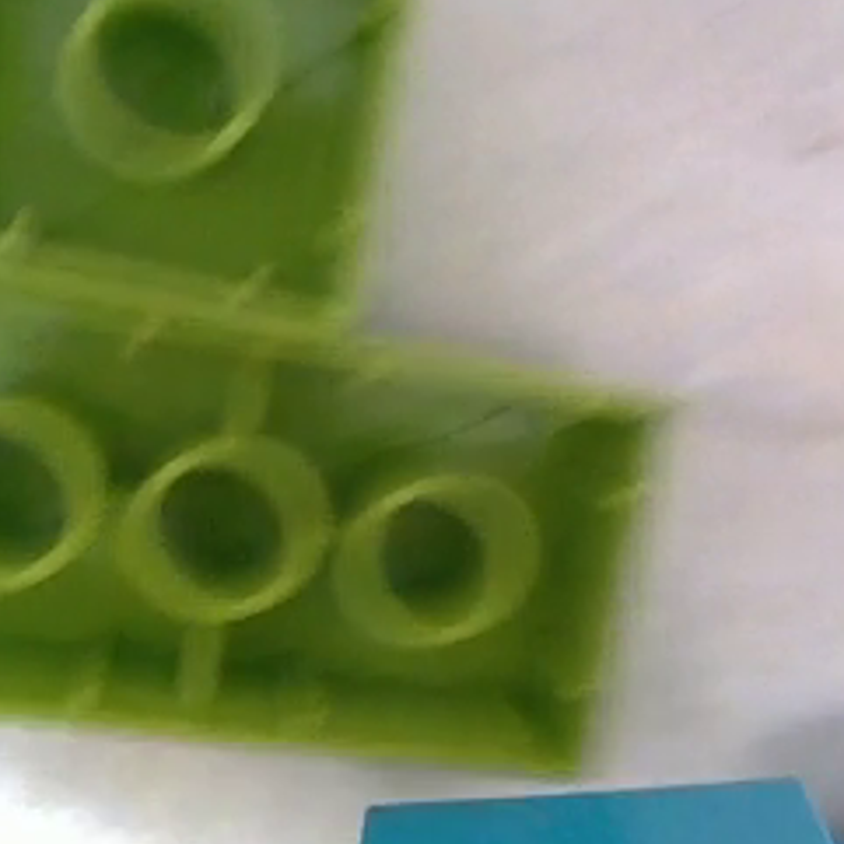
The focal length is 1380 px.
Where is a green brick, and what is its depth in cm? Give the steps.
Position in the image: (50, 495)
Opposite edges: (163, 728), (216, 318)
Size in the image = sqrt((216 - 163)^2 + (728 - 318)^2) = 413 px
Actual size ≈ 3.1 cm
Distance = focal length * actual size / size in the image = 1380 * 3.1 / 413 = 10.4 cm
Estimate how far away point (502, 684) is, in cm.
11.3
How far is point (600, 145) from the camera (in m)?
0.12
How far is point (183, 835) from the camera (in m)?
0.13
